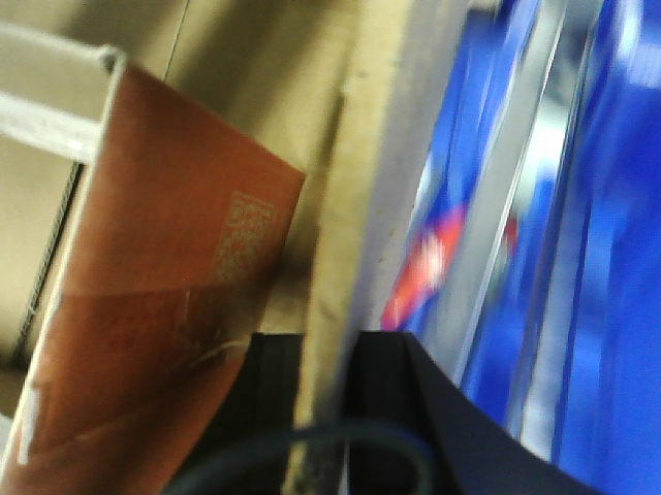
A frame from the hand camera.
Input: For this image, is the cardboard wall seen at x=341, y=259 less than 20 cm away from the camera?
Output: yes
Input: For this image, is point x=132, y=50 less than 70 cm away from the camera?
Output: yes
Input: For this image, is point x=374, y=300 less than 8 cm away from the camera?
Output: no
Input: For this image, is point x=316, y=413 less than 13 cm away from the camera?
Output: yes
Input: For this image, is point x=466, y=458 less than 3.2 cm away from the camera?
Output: no
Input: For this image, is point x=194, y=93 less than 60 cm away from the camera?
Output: yes
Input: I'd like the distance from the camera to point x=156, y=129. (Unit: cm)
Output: 11.5
